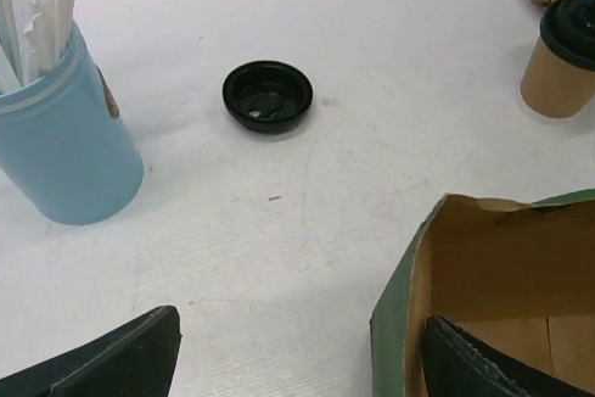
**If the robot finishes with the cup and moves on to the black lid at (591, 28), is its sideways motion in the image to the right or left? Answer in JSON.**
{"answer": "right"}

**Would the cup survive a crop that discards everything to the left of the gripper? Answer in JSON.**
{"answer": "no"}

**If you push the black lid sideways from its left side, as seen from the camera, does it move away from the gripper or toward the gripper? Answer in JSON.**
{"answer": "away from the gripper"}

